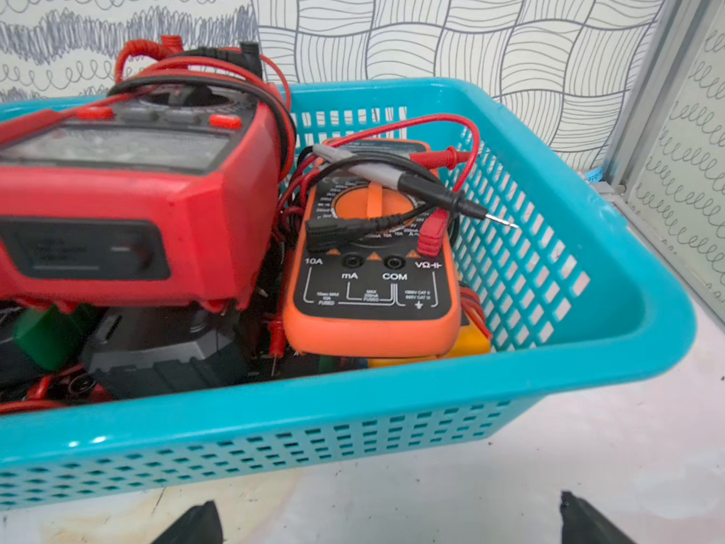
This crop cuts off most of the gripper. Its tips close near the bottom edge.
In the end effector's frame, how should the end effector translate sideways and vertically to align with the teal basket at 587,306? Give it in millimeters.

Go 80 millimeters to the right and 27 millimeters up.

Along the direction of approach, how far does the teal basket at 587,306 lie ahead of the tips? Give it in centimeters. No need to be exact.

7 centimeters.

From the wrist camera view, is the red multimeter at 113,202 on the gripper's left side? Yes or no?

Yes

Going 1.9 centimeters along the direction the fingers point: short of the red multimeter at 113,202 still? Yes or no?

Yes

